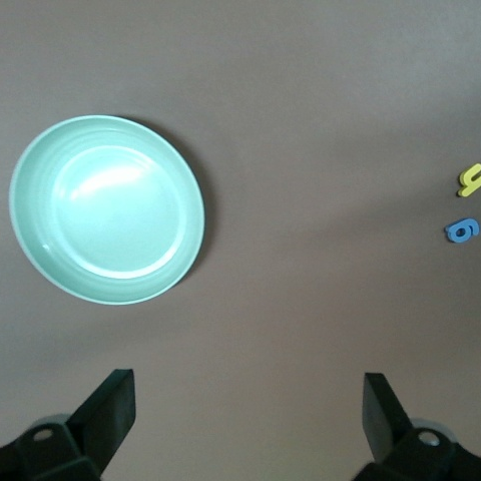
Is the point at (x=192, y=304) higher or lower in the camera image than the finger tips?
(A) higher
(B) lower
A
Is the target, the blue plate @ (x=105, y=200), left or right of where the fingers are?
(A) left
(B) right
A
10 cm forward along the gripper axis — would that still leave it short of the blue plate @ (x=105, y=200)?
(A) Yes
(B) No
A
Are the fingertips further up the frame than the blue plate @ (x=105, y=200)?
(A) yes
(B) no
B
